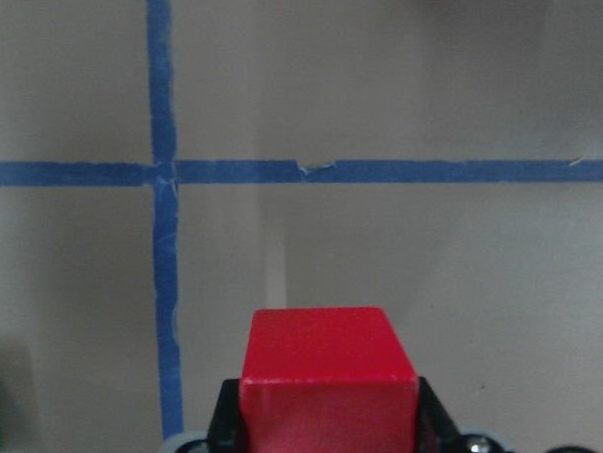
need the TCP aimed at the red block, camera frame up or down?
Should be up.
